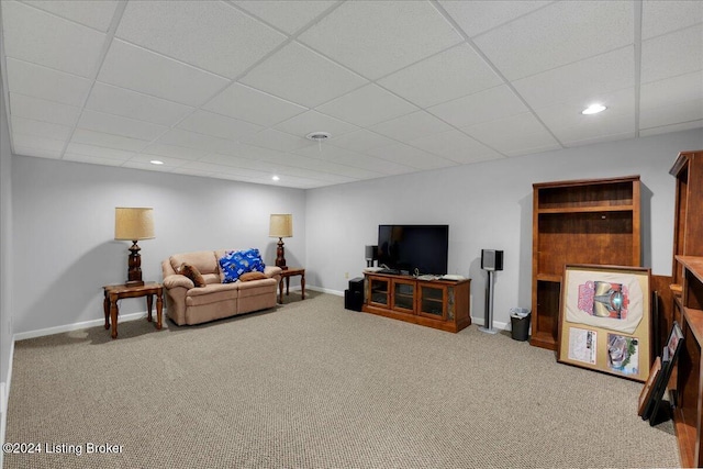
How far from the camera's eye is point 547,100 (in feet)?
7.44

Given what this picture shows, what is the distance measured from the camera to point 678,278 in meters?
2.70

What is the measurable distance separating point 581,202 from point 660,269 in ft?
3.12

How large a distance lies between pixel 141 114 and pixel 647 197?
15.5ft

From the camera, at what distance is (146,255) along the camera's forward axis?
4.83m

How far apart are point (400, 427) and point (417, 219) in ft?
11.2

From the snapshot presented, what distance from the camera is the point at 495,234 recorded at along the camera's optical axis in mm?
4242

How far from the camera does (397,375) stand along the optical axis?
9.50ft

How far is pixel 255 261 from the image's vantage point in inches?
214

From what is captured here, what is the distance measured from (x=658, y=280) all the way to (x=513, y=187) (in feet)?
5.64

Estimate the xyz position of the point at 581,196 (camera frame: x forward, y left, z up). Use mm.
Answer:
(3545, -2588, 432)

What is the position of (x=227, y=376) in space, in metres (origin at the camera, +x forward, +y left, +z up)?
(2.88, 1.13, -1.30)

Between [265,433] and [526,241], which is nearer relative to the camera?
[265,433]

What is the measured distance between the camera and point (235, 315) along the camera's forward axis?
485cm

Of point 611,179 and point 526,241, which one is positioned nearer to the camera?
point 611,179

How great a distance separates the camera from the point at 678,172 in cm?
262

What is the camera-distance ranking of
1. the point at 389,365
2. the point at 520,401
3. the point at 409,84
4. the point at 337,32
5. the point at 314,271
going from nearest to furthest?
the point at 337,32
the point at 409,84
the point at 520,401
the point at 389,365
the point at 314,271

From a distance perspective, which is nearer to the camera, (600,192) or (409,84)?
(409,84)

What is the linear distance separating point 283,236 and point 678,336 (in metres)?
5.23

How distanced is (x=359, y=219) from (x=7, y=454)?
16.1ft

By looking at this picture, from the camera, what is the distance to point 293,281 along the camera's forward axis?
6719 mm

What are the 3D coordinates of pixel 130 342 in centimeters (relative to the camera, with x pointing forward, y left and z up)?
(373, 262, -127)

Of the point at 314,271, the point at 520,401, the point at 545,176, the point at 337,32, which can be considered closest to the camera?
the point at 337,32
